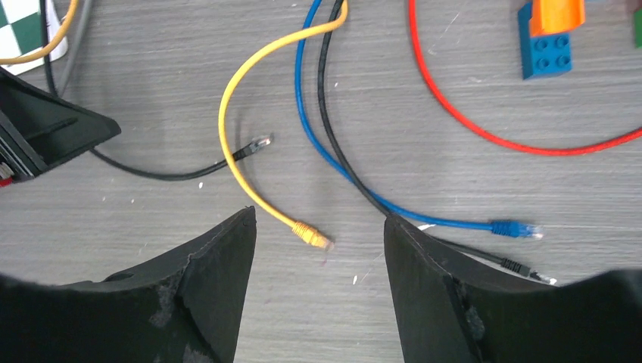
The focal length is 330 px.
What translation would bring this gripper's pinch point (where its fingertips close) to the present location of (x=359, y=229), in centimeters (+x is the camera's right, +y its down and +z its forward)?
(4.0, 3.0, 17.5)

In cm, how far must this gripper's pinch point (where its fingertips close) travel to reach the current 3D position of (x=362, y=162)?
18.1

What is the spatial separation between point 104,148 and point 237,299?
321 millimetres

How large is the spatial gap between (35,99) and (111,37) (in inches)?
6.29

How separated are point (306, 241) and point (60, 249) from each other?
283mm

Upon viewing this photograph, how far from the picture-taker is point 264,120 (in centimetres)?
33.3

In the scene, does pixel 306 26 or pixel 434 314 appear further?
pixel 306 26

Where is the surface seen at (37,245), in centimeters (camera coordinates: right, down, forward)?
(-32.5, 7.2, 36.9)

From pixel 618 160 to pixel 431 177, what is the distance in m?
0.17

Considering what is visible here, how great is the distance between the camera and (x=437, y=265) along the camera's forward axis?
3.36 inches

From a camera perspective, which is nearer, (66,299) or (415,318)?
(66,299)

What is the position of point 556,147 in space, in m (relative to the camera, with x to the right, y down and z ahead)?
(0.217, -0.032, 0.300)

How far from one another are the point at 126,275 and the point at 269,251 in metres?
0.26

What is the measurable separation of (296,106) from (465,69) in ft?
0.54

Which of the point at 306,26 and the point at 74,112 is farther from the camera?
the point at 306,26

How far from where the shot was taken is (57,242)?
36.5 centimetres

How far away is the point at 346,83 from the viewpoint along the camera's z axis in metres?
0.32

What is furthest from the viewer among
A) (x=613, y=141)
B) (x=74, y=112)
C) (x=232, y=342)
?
(x=613, y=141)

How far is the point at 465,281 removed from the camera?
2.80 inches

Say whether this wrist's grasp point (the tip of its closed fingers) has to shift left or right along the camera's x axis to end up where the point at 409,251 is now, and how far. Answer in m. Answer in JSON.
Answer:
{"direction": "right", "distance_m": 0.031}

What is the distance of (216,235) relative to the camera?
0.367ft

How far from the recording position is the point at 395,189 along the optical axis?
1.047ft

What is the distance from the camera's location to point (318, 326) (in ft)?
1.09

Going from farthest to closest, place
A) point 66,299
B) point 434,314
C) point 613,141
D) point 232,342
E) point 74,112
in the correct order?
point 613,141 > point 74,112 > point 232,342 > point 434,314 > point 66,299

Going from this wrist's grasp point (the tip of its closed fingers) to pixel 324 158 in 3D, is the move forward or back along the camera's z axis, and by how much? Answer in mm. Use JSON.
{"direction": "forward", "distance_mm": 175}

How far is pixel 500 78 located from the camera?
0.999 ft

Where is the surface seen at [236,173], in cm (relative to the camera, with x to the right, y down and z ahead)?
(-8.3, -0.9, 31.6)
